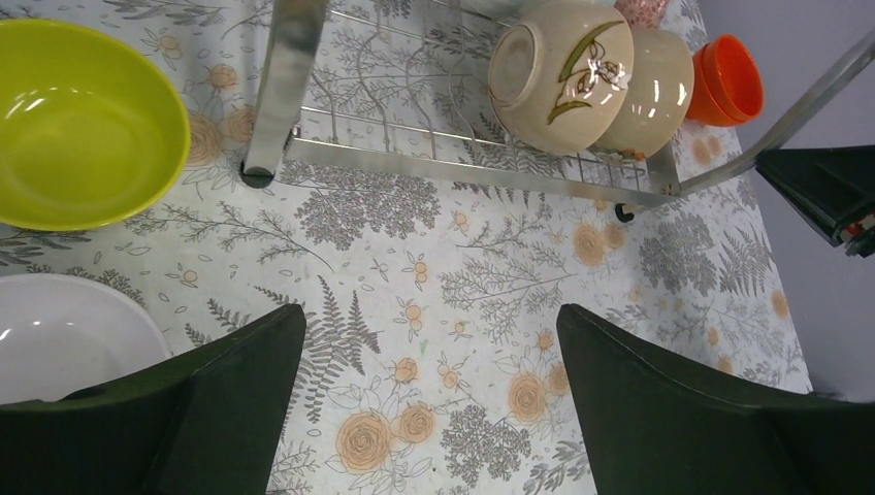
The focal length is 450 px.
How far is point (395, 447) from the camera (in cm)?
31.6
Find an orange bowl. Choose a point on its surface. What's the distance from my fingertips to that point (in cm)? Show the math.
Where the fingertips would meet: at (433, 308), depth: about 14.9 cm
Orange bowl: at (731, 69), depth: about 58.2 cm
Forward = object depth - fingertip depth = 58.2 - 14.9 = 43.3 cm
Right of the fingertips: about 38.9 cm
Down from the fingertips: about -26.1 cm
Straight-line distance = sqrt(forward^2 + right^2 + down^2) = sqrt(43.3^2 + 38.9^2 + (-26.1)^2) = 63.8 cm
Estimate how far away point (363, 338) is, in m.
0.323
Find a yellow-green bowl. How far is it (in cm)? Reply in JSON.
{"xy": [95, 138], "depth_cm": 26.2}
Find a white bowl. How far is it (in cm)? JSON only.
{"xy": [80, 337], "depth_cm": 24.2}
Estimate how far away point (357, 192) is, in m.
0.346
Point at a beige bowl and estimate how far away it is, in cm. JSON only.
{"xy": [560, 66], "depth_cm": 29.9}
